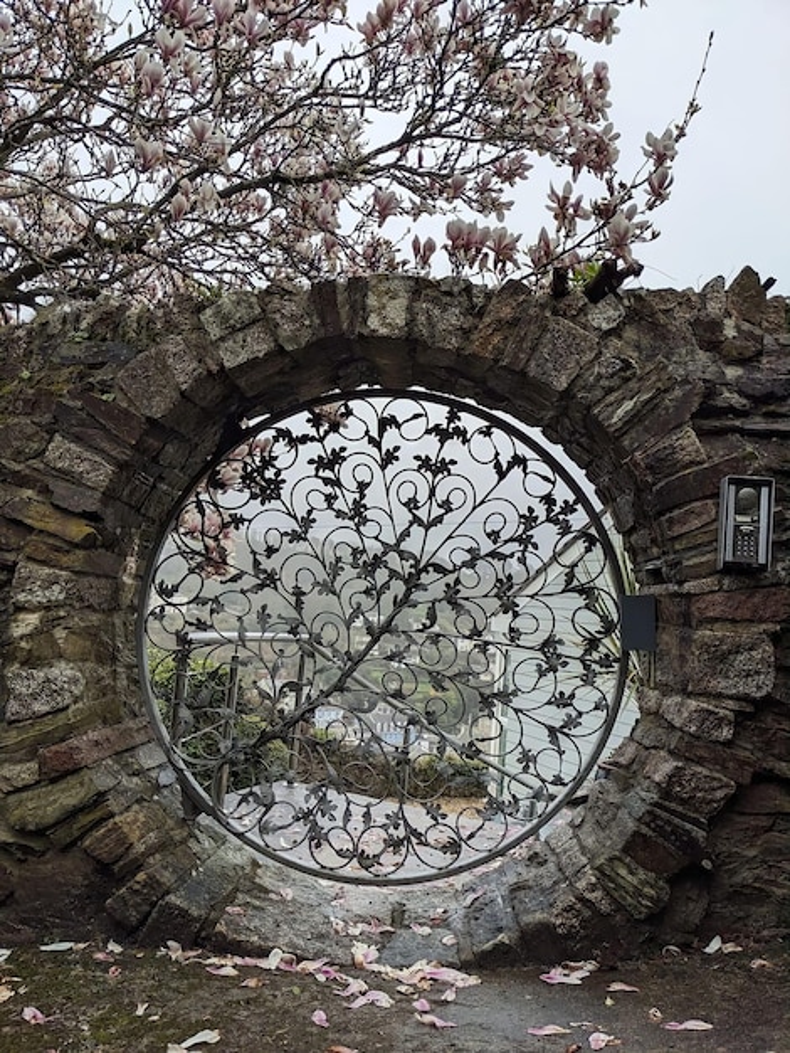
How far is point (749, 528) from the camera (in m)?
2.35
